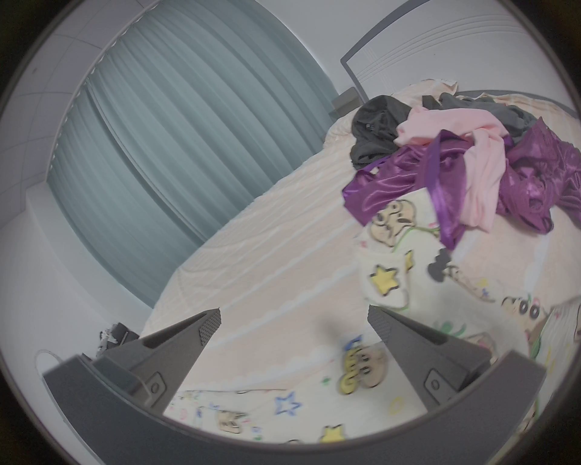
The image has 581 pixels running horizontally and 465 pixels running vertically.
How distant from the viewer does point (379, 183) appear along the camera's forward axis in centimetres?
19.0

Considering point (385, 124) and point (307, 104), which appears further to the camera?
point (307, 104)

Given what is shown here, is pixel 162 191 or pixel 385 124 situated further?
pixel 162 191

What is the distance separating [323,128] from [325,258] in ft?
4.52

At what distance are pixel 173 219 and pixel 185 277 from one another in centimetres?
80.2

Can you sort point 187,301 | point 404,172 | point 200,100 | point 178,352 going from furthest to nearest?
point 200,100 > point 187,301 > point 404,172 > point 178,352

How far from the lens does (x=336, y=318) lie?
14.6cm

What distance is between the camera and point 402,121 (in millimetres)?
232

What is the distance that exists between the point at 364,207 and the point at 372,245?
92 mm

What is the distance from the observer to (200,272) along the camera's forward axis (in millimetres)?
575

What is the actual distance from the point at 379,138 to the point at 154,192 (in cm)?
159.8

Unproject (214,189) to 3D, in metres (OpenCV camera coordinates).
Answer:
(-0.613, -0.350, 1.169)

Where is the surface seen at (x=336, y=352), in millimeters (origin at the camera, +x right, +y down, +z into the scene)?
(42, 108, 118)

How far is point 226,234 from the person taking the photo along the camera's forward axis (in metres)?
0.76

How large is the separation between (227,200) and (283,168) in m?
0.53

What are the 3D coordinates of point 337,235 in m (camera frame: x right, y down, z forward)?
(0.075, 0.004, 0.244)

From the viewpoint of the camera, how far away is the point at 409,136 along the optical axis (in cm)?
16.6

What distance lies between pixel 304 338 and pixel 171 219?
152.2 cm

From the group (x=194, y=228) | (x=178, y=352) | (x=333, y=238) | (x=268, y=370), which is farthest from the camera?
(x=194, y=228)

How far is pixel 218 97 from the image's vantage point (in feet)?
2.90

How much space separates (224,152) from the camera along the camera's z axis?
1.07 meters

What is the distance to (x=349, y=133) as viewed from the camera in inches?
27.27

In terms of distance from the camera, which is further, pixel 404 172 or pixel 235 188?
pixel 235 188
